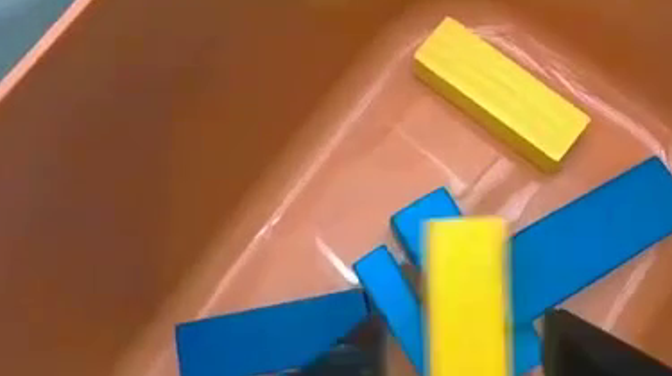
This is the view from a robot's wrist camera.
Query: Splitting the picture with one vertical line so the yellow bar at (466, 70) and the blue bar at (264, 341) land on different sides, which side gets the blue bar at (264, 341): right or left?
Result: left
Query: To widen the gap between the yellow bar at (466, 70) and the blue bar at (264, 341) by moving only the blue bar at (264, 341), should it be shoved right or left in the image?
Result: left
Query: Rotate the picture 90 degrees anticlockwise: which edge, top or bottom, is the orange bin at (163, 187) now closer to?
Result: bottom
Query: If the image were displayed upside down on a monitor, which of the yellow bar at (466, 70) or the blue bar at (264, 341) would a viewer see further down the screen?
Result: the yellow bar
